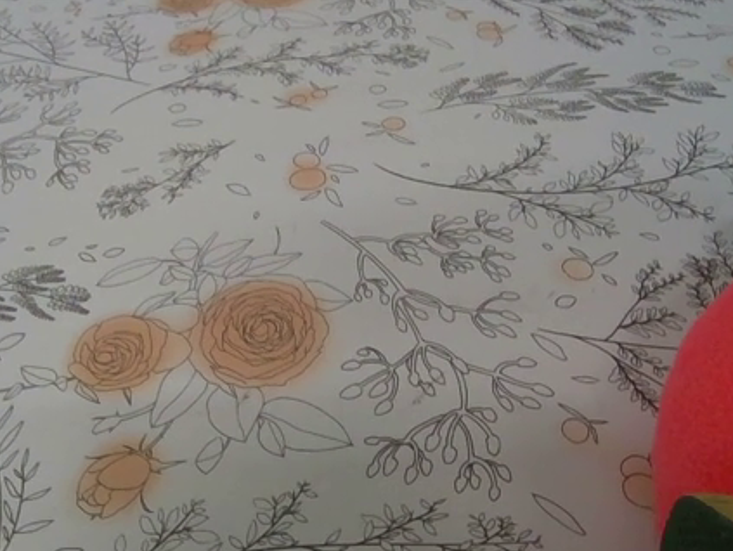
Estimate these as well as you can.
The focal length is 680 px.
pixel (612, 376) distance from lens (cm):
18.8
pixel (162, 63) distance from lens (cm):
28.8
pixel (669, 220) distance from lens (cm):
22.5
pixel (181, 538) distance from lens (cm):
15.9
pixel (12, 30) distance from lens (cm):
30.9
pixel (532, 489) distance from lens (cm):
16.7
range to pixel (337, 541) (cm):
15.9
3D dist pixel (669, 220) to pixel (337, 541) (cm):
14.7
